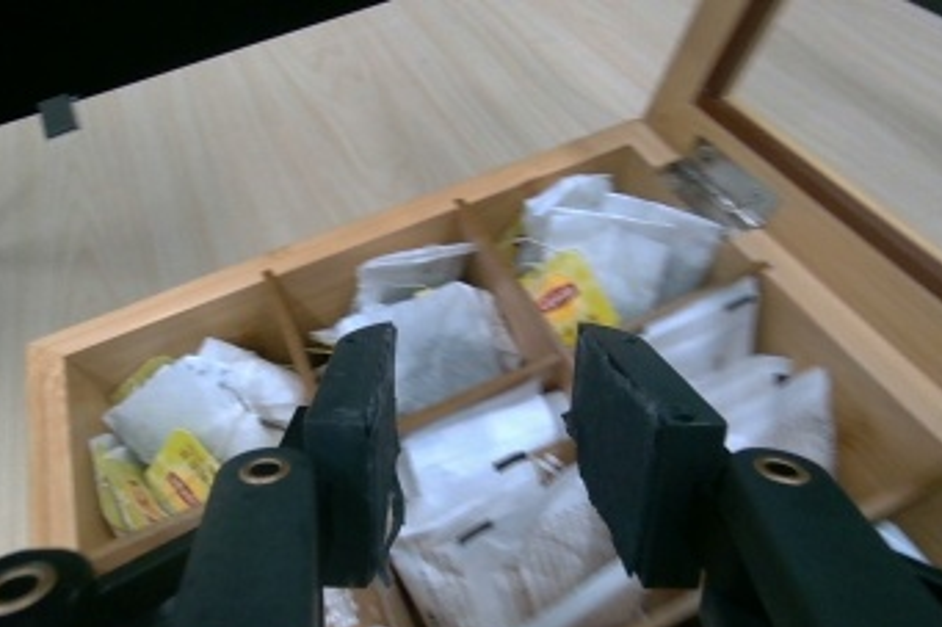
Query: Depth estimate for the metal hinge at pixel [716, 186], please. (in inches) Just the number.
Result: 8.0
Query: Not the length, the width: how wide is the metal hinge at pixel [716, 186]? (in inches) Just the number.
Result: 0.7
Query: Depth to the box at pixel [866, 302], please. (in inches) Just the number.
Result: 6.6
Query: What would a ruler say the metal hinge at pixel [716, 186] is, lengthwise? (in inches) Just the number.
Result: 1.4
